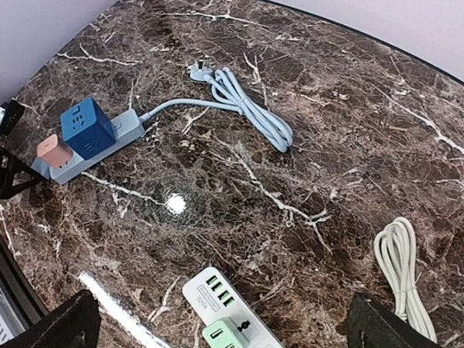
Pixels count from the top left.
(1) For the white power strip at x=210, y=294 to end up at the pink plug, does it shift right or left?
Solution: Left.
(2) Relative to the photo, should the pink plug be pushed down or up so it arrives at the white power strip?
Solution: Down.
